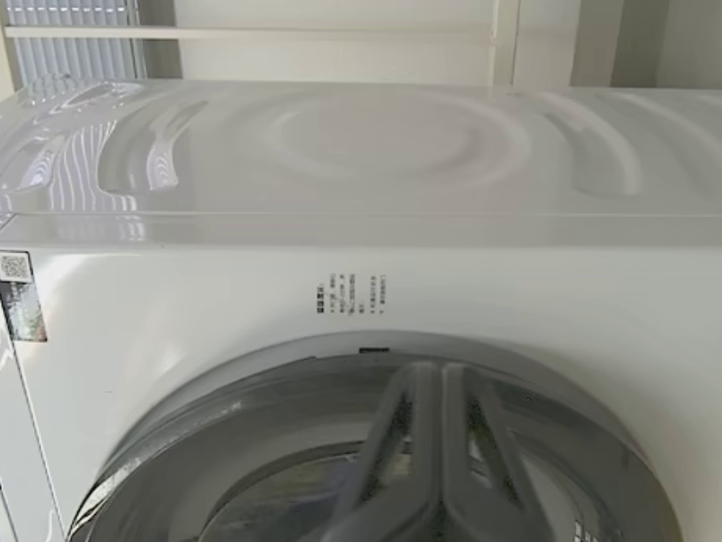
Q1. Need to know the nearer one: the surface at (627, 498) or the surface at (697, 13).
A1. surface at (627, 498)

Q2. Find the depth of the surface at (705, 128). I need it in millimeters. Number only.
A2. 655

Q3. Estimate the camera's range to the surface at (408, 60). I need it in millimeters. Number only.
A3. 1189

Q4. Which is nearest the camera out of the surface at (181, 113) and the surface at (601, 445)?
A4. surface at (601, 445)

Q5. What's the z-distance of the surface at (708, 24) from the camera (millimeters)? Number only.
A5. 975

Q6. Estimate the distance that separates the surface at (627, 498) and the surface at (601, 445). I need it in millimeters. Number only.
A6. 50

Q7. What's the distance between the surface at (708, 24) and the surface at (408, 60) (millimeters)? Number only.
A7. 437

